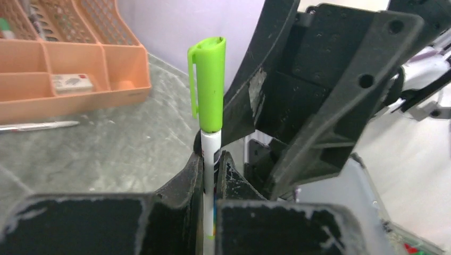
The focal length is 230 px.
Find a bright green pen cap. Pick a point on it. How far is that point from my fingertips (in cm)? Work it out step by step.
Where the fingertips would meet: at (215, 155), depth ≈ 14.9 cm
Bright green pen cap: at (207, 52), depth ≈ 8.2 cm
Forward = object depth − fingertip depth = 8.2 − 14.9 = -6.7 cm
Right of the fingertips ≈ 0.0 cm
Down from the fingertips ≈ -4.5 cm
Distance = √(forward² + right² + down²) = √((-6.7)² + 0.0² + (-4.5)²) = 8.1 cm
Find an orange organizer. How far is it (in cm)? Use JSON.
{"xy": [74, 66], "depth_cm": 37.1}
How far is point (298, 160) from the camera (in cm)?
11.0
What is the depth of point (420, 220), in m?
1.454
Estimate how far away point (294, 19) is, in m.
0.160
